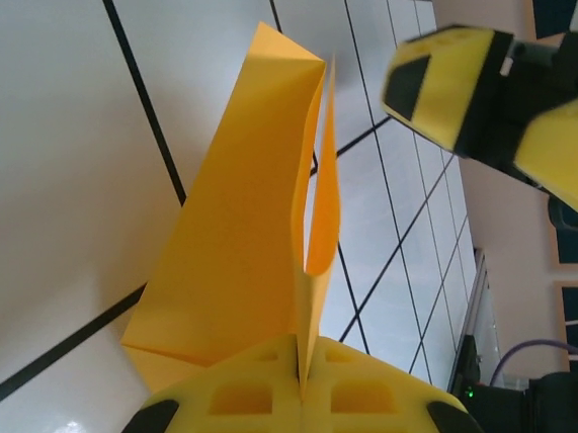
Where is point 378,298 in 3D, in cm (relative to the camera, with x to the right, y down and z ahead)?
(6.5, 6.0, 29.1)

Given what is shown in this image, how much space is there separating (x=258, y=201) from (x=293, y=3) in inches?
5.88

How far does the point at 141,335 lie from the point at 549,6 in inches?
25.09

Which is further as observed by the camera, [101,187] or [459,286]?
[459,286]

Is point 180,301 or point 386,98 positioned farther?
point 386,98

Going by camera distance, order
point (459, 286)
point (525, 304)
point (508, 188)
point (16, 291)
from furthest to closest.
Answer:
point (525, 304), point (508, 188), point (459, 286), point (16, 291)

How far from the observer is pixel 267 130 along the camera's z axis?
124mm

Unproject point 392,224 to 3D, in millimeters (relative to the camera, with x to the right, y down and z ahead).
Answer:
(85, 6, 326)

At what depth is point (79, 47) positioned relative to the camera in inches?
4.68

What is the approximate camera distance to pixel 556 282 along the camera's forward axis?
653 mm

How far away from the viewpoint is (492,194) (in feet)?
2.100

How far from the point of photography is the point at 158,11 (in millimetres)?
144

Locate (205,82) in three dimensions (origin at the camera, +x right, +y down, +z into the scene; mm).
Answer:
(-33, -54, 161)

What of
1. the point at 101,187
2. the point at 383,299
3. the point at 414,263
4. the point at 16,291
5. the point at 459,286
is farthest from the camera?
the point at 459,286

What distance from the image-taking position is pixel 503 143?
7.83 inches

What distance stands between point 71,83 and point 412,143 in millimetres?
329

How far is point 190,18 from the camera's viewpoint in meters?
0.157

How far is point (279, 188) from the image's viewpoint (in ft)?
0.406

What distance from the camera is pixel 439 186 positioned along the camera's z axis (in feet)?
1.533

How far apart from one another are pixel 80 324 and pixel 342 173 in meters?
0.180

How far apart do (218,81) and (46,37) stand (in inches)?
2.68

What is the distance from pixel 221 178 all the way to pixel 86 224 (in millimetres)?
41

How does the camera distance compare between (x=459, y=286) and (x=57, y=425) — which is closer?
(x=57, y=425)
